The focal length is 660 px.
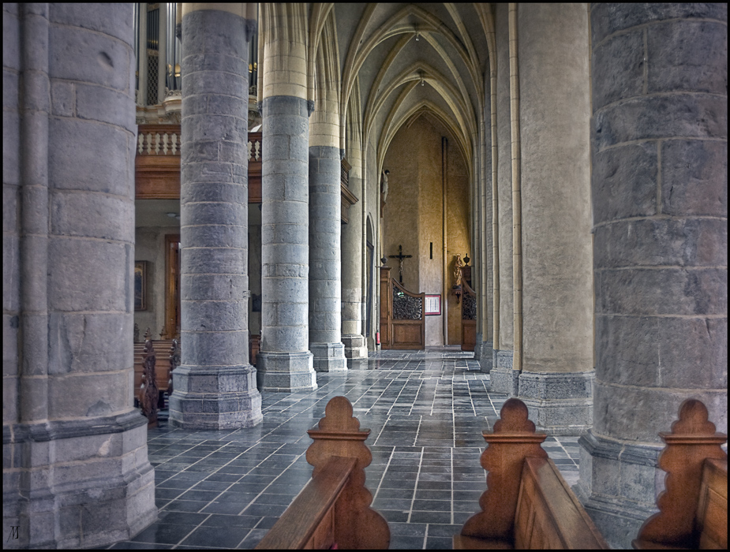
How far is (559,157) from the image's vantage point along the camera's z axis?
7.09 m

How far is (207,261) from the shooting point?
7.44m

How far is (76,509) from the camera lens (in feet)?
12.2

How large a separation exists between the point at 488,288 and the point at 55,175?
11.1 metres

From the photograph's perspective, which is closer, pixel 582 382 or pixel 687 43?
pixel 687 43

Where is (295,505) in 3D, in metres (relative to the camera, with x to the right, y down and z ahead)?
(-0.26, 0.87, 2.52)

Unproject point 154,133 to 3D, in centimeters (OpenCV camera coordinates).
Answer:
(-404, -273, 1270)

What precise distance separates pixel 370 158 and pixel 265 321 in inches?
470

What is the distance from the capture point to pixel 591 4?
411 cm

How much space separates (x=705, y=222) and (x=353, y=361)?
1331cm

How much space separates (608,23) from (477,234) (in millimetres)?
18350

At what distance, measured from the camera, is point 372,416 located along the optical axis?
26.8 ft

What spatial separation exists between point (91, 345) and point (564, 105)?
548cm

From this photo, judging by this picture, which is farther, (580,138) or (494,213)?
(494,213)

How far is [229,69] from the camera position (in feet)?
25.1

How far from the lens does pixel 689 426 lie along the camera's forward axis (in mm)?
2682

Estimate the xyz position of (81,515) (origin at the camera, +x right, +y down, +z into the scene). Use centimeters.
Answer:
(-160, 136, 375)

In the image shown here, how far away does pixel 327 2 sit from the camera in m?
12.0

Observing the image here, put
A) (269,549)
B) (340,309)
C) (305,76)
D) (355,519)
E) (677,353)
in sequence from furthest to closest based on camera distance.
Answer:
(340,309), (305,76), (677,353), (355,519), (269,549)

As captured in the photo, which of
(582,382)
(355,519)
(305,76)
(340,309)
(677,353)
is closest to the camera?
(355,519)

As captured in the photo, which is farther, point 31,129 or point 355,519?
point 31,129

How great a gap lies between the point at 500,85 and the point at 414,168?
17556 millimetres

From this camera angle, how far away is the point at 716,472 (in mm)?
2502
